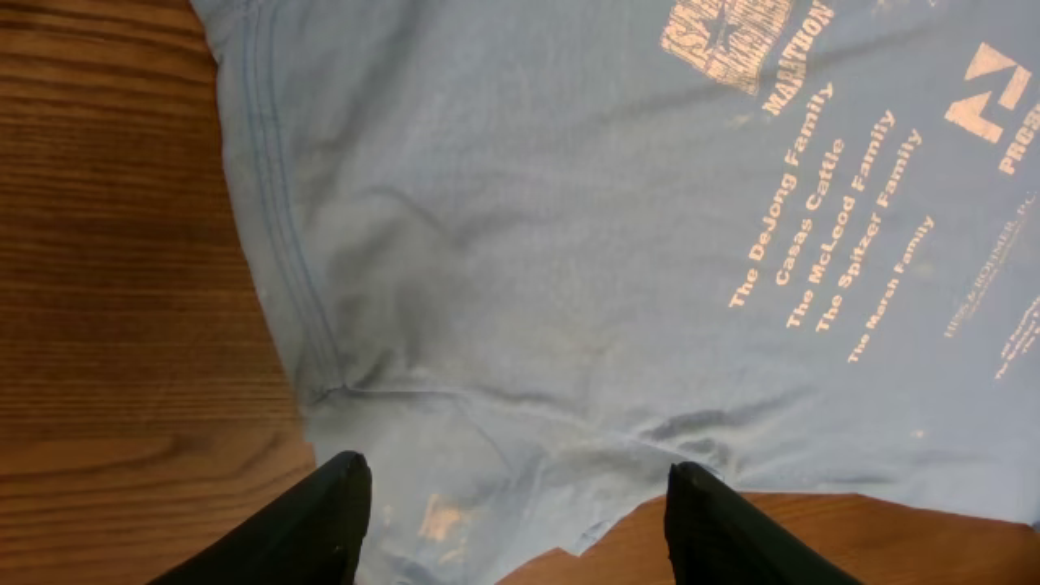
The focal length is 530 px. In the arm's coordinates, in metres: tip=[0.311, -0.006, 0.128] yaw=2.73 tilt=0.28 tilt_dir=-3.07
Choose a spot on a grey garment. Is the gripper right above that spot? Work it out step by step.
Grey garment: pixel (593, 285)
Going straight down, the gripper lands at: (439, 271)
Offset right in the image ≈ 0.069 m
Offset up in the image ≈ -0.011 m
Image right, in the arm's axes = (cos(yaw), sin(yaw)) = (cos(2.73), sin(2.73)) = (-0.916, 0.400)
Image up, in the arm's axes = (-sin(yaw), cos(yaw)) = (-0.400, -0.916)
Move = offset right × image right + offset up × image up = 0.069 × (-0.916, 0.400) + (-0.011) × (-0.400, -0.916) = (-0.059, 0.038) m
Target = tip + move = (0.311, -0.006) + (-0.059, 0.038) = (0.252, 0.032) m
Distance to move = √((-0.059)² + 0.038²) = 0.070 m
Lined up (within 0.02 m)? 0.070 ≥ 0.02, so no
